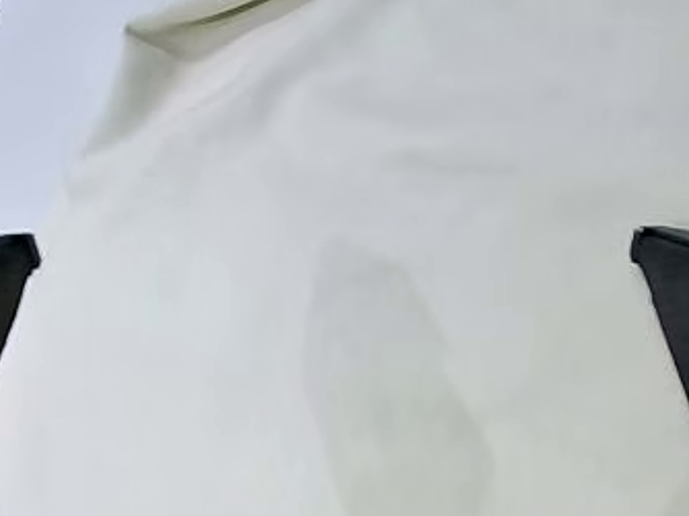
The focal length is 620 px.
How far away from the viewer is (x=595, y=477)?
111mm

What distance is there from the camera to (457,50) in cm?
18.1

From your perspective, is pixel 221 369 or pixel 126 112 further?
pixel 126 112

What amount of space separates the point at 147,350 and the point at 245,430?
0.063 metres

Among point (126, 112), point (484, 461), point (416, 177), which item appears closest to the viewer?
point (484, 461)

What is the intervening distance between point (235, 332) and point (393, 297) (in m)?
0.060

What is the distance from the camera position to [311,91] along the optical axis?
221 millimetres

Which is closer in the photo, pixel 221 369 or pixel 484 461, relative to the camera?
pixel 484 461

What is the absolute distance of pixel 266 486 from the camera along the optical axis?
160 mm

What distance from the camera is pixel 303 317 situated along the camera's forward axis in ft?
0.576

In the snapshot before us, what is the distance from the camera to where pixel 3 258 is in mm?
95

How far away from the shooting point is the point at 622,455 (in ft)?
0.360

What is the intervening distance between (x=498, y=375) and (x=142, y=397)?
0.128 metres

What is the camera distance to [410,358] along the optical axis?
5.74 inches

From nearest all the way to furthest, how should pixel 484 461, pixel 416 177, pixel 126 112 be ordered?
pixel 484 461 < pixel 416 177 < pixel 126 112

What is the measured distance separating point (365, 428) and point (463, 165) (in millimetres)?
71

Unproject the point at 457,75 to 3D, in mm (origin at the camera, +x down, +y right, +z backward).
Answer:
(-53, 33, -177)

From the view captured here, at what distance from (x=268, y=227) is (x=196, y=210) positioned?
0.045m

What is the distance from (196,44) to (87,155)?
0.078m

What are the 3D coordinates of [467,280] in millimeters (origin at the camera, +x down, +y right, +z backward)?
(5, 29, -145)

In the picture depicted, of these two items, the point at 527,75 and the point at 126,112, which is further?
the point at 126,112

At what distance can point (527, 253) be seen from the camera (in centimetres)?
13.9

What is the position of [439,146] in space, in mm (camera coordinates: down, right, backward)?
(-31, 26, -169)
